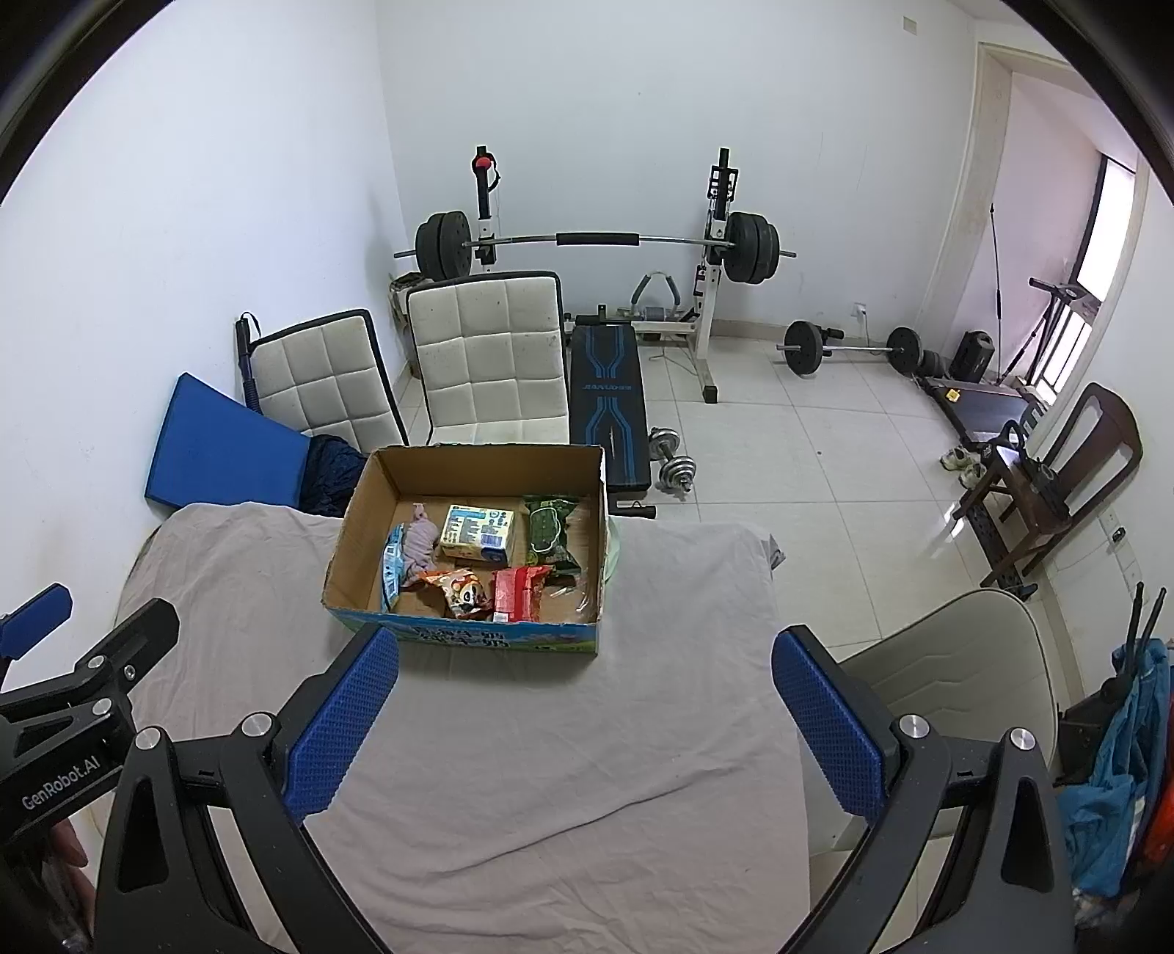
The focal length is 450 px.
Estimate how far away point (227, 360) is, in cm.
84.6
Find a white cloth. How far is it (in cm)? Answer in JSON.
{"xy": [617, 800], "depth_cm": 41.4}
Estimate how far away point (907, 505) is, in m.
1.567
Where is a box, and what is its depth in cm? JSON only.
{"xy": [470, 475], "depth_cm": 64.4}
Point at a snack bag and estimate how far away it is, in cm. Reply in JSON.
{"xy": [548, 511], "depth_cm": 59.7}
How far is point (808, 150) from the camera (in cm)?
143.9
